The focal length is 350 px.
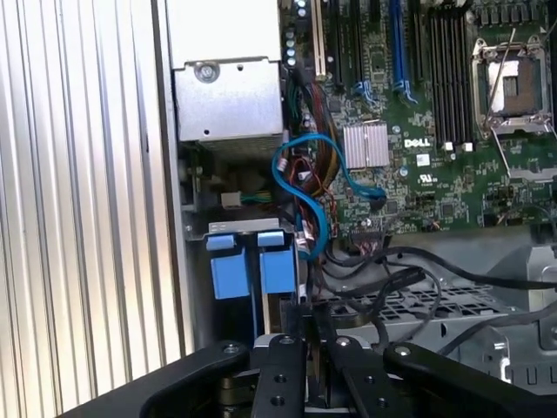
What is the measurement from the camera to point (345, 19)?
0.343 metres

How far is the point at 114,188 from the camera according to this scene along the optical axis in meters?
0.356

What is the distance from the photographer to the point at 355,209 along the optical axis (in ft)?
1.166

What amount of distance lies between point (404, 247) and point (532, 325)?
12.5 centimetres

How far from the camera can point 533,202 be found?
357mm

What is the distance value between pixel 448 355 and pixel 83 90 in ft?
1.397

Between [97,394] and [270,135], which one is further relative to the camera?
[97,394]

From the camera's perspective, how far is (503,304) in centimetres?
30.0

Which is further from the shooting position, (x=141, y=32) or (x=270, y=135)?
(x=141, y=32)

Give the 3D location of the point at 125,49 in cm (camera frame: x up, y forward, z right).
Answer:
(17.2, 35.8, -16.0)

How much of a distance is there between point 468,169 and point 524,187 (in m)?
0.063

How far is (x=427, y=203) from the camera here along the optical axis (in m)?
0.358

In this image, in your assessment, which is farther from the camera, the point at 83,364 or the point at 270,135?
the point at 83,364

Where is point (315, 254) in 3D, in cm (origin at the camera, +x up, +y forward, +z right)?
(-3.2, 26.7, 2.9)

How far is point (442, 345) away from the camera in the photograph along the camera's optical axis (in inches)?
11.01

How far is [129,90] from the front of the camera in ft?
1.175

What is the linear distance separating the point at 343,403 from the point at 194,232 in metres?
0.154
